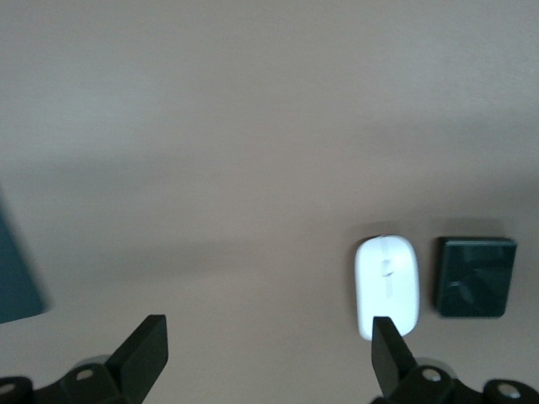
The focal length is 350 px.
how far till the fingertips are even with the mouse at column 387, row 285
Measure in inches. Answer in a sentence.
Measured along the approach axis, the fingertips are short of the mouse at column 387, row 285 by 6.6 in.
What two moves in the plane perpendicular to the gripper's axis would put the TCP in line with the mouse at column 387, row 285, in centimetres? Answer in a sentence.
The alignment correction needed for the mouse at column 387, row 285 in gripper coordinates is 10.2 cm to the right and 3.1 cm down.
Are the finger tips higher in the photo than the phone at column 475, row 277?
No.
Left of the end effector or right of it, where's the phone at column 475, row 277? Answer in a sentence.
From the hand's current position, the phone at column 475, row 277 is to the right.
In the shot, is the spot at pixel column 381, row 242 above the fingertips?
Yes.
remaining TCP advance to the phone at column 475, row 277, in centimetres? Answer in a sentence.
The remaining forward travel before the fingers are even with the phone at column 475, row 277 is 18.2 cm.
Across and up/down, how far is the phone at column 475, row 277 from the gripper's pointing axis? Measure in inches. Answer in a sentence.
To center the phone at column 475, row 277 on the tool axis, the gripper moves 7.7 in to the right and 1.1 in down.
